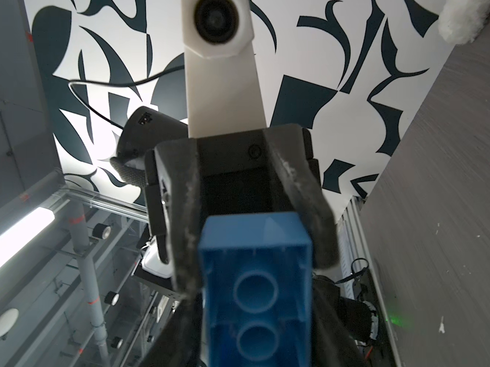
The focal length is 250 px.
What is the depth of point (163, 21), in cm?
53.4
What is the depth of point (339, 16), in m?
0.495
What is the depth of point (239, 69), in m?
0.140
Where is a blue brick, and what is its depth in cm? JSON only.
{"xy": [256, 247], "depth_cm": 7.7}
